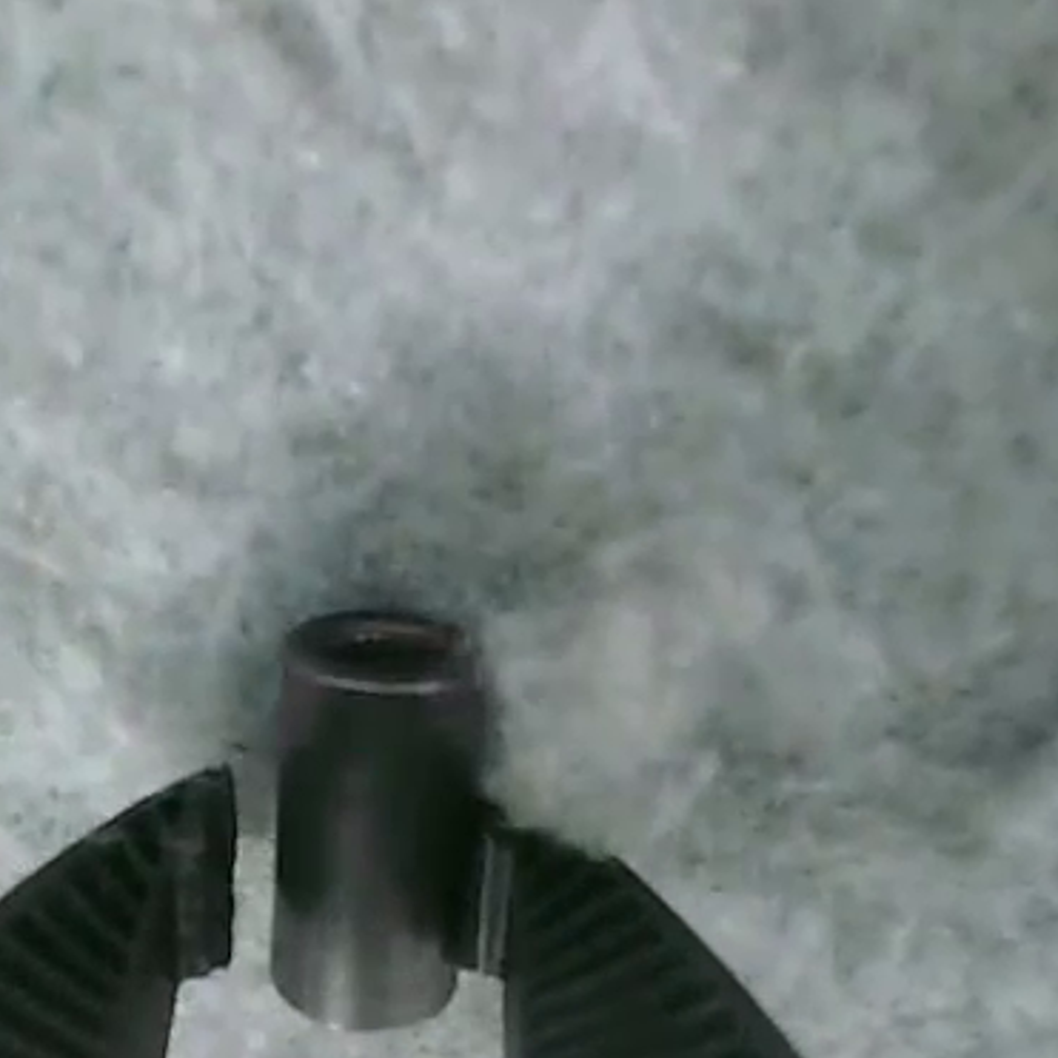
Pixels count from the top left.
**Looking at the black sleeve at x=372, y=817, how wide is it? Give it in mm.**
Roughly 22 mm

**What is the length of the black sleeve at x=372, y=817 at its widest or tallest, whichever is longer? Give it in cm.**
Roughly 3.8 cm

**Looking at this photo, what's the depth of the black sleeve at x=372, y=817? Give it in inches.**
Roughly 4.4 in

